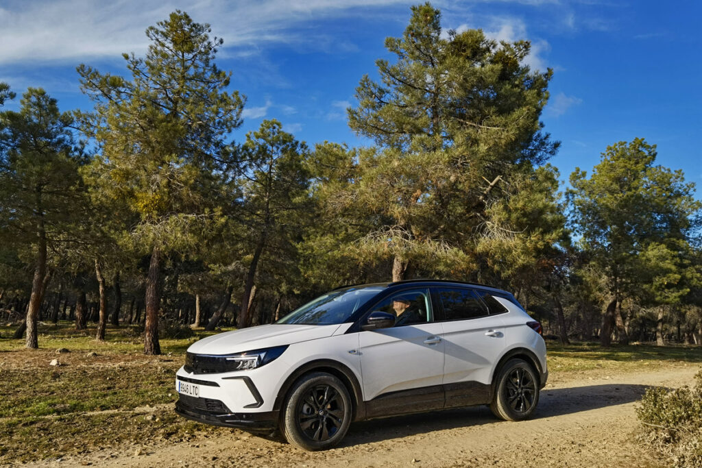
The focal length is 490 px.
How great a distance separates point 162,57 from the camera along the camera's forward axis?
1619 cm

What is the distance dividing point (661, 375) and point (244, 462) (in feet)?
41.2

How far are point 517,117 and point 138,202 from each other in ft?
42.0

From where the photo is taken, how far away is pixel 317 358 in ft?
16.8

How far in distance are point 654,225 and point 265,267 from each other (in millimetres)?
25365

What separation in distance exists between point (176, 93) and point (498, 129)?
10994mm

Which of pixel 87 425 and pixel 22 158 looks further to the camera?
pixel 22 158

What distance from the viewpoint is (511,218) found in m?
17.4

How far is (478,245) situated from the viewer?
17.2 meters

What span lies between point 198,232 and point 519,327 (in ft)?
36.4

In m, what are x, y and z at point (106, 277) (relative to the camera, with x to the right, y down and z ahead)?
(-15.68, 2.82, 31.50)

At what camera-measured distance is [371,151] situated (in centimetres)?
1720

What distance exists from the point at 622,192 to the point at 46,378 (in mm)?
34007

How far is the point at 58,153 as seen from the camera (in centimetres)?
1747

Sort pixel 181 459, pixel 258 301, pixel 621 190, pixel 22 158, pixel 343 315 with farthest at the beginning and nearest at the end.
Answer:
pixel 258 301, pixel 621 190, pixel 22 158, pixel 343 315, pixel 181 459

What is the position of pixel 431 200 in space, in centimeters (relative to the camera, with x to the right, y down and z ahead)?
(280, -117, 1709)

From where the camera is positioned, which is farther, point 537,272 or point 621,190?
point 621,190

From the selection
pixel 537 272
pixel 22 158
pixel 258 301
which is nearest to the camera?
pixel 22 158

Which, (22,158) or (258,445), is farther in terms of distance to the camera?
(22,158)

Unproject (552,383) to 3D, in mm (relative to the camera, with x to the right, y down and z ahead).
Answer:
(4382, 3244, 10656)

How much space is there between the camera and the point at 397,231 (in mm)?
17312

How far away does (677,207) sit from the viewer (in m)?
34.5

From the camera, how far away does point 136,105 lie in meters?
15.1
